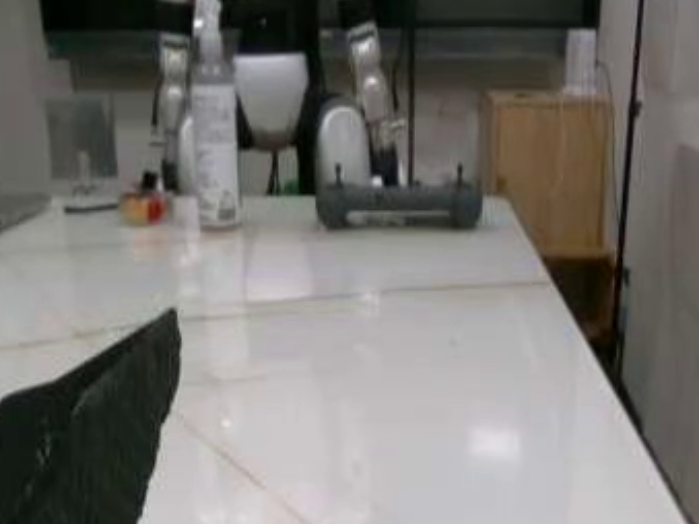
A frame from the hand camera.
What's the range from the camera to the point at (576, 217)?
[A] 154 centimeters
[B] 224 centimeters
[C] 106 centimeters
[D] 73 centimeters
B
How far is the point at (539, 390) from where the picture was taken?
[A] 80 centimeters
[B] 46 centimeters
B
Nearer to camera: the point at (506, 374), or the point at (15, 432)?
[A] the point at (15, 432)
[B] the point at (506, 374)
A
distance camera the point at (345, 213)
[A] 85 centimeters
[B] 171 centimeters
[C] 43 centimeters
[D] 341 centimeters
A
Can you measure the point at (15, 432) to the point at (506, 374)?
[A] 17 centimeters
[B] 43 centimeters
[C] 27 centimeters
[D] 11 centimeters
B
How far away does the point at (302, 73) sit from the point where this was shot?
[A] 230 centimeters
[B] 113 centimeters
B
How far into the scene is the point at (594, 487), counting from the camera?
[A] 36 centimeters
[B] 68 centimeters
A
